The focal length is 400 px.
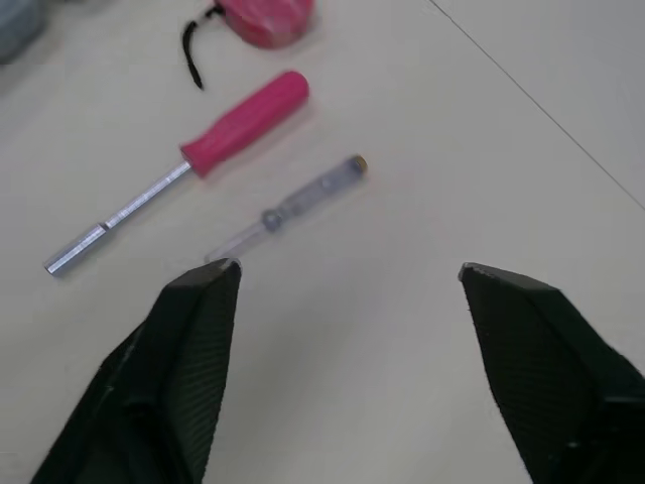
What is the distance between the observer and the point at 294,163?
0.794 ft

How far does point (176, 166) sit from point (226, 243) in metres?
0.053

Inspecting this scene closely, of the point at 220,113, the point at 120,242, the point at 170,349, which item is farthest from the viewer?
the point at 220,113

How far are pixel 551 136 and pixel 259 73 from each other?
0.222 meters

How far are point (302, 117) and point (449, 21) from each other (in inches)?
5.98

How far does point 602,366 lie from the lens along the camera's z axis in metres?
0.060

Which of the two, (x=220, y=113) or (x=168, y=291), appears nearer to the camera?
(x=168, y=291)

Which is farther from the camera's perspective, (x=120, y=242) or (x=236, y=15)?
(x=236, y=15)

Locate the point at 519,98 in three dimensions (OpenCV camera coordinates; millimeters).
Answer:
(152, -112, 297)

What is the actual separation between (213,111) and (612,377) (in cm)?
23.3

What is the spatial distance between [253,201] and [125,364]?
17.6 centimetres

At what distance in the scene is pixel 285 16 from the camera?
9.80 inches

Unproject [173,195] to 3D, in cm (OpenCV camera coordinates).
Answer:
(-8.3, -2.8, 22.2)

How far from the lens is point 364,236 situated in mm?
236

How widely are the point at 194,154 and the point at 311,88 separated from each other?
0.094 meters

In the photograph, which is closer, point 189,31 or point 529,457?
point 529,457

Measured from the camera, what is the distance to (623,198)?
11.71 inches

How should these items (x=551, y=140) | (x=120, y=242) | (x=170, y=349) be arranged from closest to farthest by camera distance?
(x=170, y=349) → (x=120, y=242) → (x=551, y=140)

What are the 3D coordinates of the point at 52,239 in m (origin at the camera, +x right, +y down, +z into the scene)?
(-0.138, -0.003, 0.202)

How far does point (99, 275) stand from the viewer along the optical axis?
20.2 cm

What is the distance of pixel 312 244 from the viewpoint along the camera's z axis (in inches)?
9.05

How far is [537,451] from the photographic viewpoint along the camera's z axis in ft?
0.226

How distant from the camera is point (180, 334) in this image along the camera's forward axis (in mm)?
63
